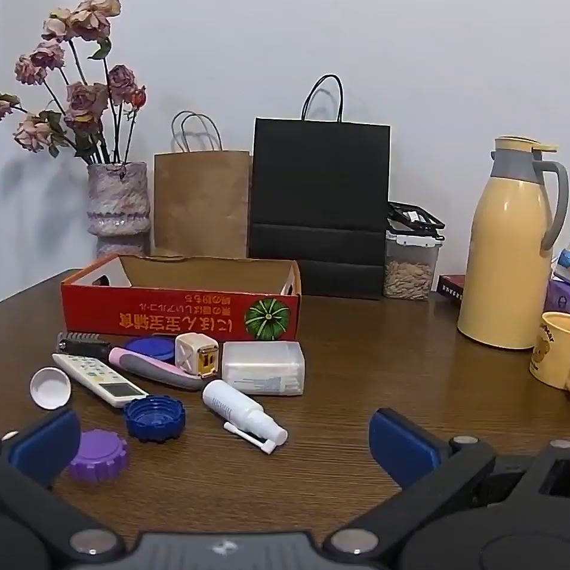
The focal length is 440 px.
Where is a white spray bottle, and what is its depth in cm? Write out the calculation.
Location: (242, 409)
Edge pixels: (233, 433), (254, 400)
Span in the image = sqrt((254 - 233)**2 + (433 - 400)**2) = 39 px
Real span ~ 3.5 cm
Distance from the camera = focal length * real span / span in the image = 440 * 3.5 / 39 = 39.5 cm
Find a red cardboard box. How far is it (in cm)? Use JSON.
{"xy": [179, 314], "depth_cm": 58.0}
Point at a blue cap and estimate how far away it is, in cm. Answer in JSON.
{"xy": [155, 417], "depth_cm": 37.4}
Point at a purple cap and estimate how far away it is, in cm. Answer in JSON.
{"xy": [100, 456], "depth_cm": 31.7}
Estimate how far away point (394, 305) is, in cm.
75.8
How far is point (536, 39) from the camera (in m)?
0.67
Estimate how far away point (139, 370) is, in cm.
46.7
